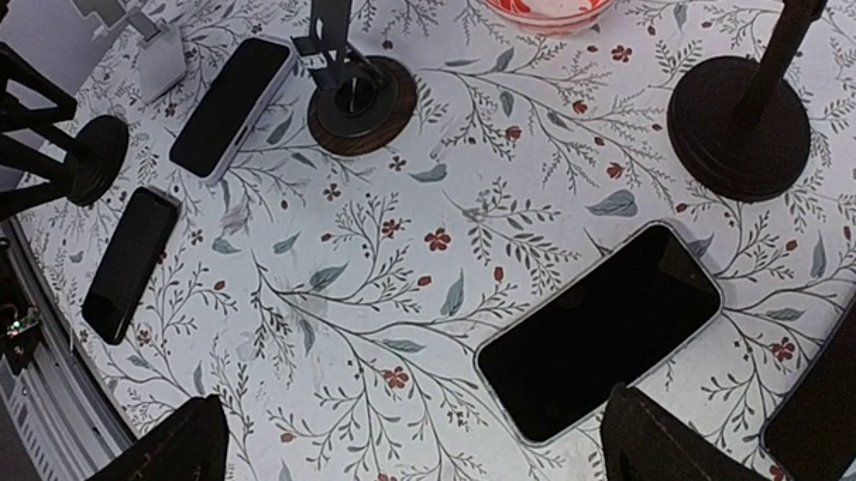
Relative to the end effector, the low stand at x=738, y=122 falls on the right.
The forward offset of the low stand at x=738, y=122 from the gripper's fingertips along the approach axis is 0.20 m.
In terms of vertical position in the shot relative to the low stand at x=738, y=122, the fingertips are further down.
